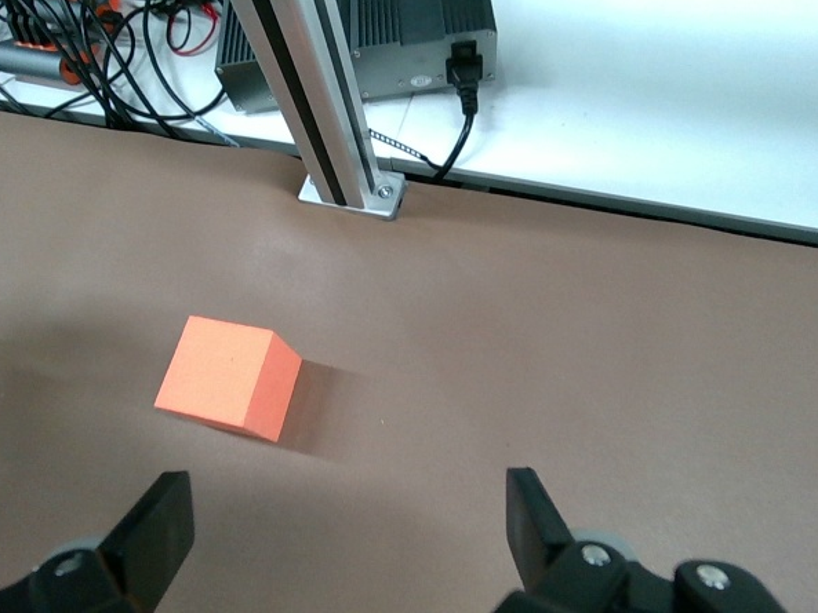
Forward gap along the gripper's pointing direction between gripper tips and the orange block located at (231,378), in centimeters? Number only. 15.4
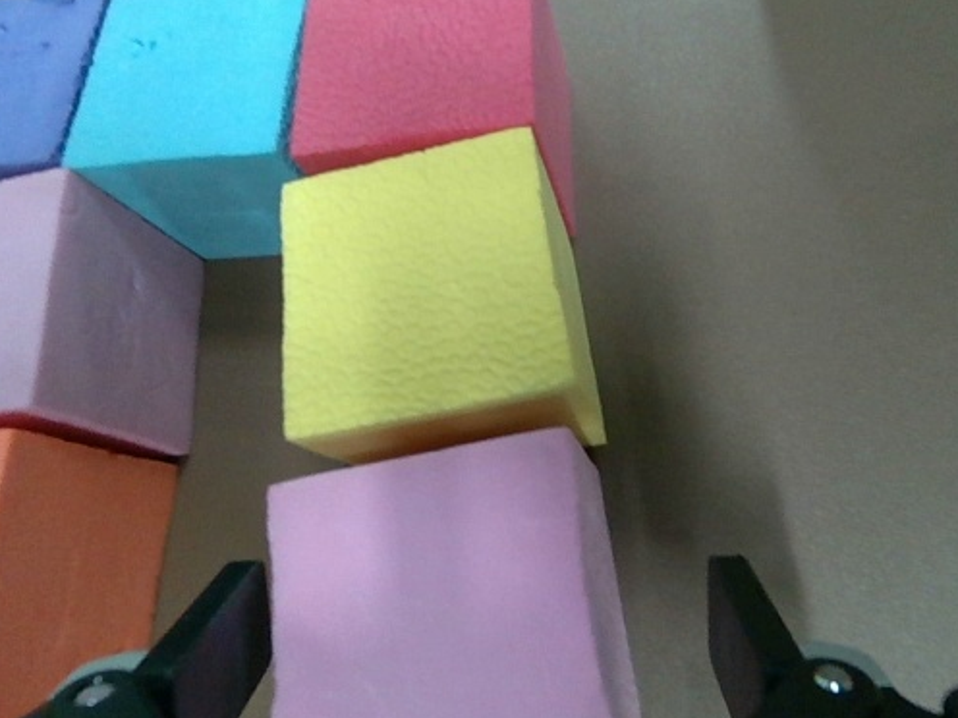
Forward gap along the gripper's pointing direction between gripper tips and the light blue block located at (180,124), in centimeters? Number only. 3.6
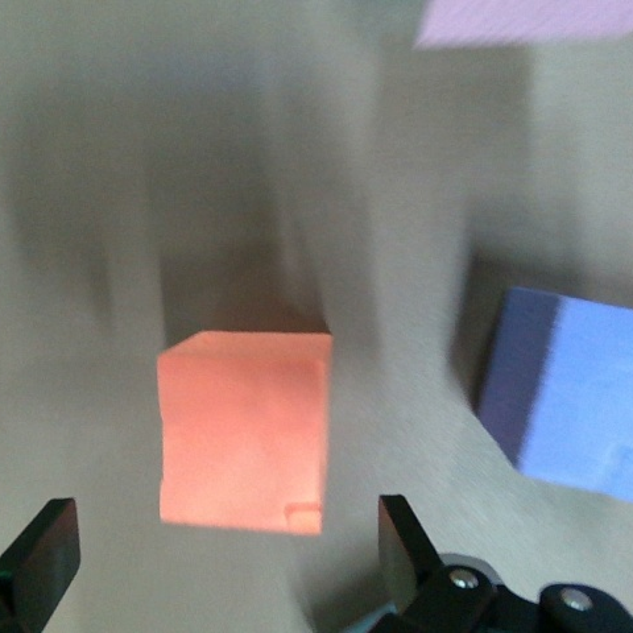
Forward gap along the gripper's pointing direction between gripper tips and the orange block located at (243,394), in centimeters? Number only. 1.7
